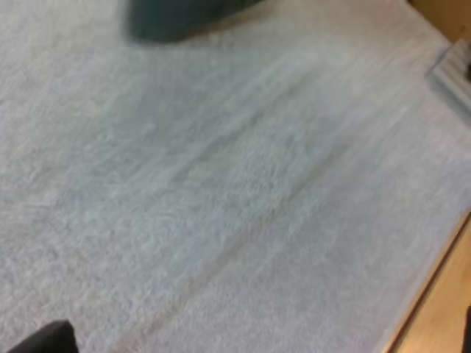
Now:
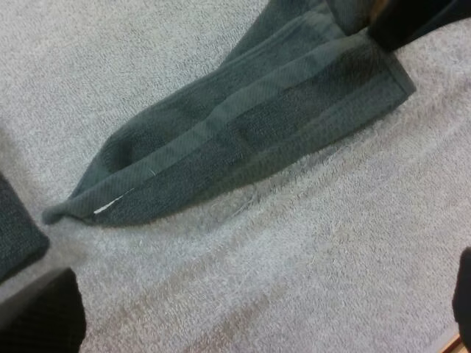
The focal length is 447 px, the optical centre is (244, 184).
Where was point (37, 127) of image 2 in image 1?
out of view
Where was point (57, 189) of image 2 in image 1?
out of view
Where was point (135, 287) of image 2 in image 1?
out of view
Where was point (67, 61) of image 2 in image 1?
out of view
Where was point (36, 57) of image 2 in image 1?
out of view
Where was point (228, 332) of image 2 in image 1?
out of view
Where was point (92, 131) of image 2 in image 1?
out of view
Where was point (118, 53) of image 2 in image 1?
out of view
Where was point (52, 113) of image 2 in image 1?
out of view
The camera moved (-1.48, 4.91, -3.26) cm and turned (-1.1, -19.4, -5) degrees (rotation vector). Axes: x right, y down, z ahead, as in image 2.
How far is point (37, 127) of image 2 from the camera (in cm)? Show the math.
In image 1: out of view, so can't triangulate
Depth ≈ 30.8 cm
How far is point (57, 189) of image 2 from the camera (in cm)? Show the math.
In image 1: out of view, so can't triangulate
Depth ≈ 29.7 cm
